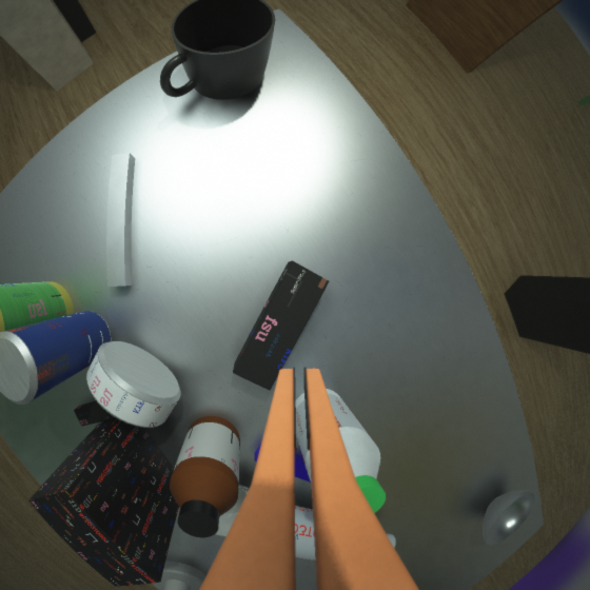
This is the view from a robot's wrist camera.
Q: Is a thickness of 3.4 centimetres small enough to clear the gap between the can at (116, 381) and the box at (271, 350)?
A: yes
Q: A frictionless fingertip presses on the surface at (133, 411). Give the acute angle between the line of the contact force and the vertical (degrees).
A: 22
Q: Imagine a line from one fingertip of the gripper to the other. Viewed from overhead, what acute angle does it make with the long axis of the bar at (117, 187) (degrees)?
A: 89
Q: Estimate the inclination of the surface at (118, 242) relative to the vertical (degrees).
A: 88
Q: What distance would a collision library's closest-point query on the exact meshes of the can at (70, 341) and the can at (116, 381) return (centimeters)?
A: 0.3
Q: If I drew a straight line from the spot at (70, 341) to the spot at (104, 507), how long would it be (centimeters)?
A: 13.3
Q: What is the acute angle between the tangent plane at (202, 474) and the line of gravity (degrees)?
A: 31
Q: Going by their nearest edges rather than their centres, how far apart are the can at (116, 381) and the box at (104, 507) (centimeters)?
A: 3.5
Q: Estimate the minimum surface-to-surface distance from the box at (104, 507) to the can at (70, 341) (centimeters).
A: 6.3
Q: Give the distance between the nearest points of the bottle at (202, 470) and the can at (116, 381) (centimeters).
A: 2.9
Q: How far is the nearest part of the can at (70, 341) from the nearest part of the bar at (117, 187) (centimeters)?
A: 3.4
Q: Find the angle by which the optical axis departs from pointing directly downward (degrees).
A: 9
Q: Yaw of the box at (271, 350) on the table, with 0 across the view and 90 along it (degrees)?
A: 61
